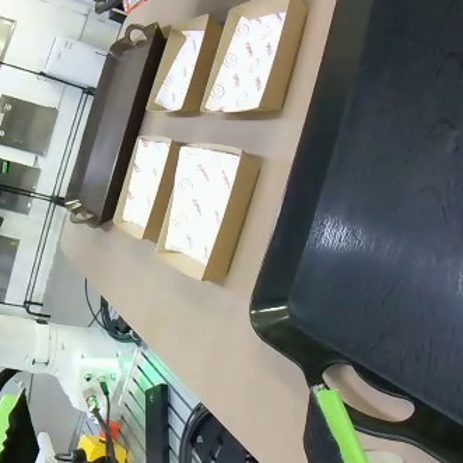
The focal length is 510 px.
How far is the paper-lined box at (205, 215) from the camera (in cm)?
58.2
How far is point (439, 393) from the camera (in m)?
0.284
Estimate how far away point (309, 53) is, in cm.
47.5
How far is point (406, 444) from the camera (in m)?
0.290
